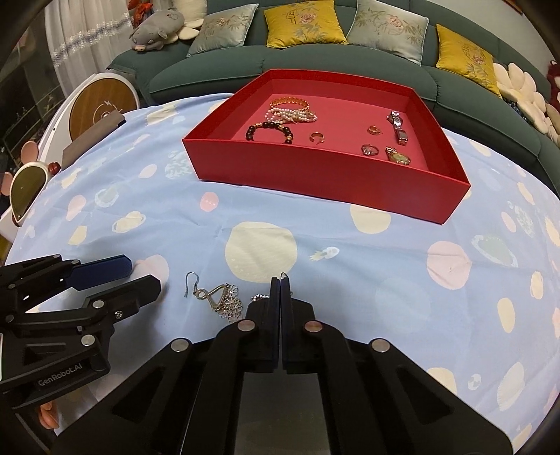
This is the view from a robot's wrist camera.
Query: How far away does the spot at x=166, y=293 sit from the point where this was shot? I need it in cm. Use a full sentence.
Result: The spot at x=166, y=293 has a depth from the camera of 13.7 centimetres.
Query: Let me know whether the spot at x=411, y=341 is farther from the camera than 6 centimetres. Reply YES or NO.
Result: YES
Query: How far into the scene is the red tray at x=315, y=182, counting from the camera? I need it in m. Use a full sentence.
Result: The estimated depth of the red tray at x=315, y=182 from the camera is 0.163 metres.
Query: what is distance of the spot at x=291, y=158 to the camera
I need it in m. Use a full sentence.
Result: The z-distance from the camera to the spot at x=291, y=158 is 0.151 metres.
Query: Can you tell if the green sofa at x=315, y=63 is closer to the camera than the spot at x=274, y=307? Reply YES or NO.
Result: NO
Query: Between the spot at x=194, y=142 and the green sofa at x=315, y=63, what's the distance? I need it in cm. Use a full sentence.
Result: The spot at x=194, y=142 and the green sofa at x=315, y=63 are 75.8 centimetres apart.
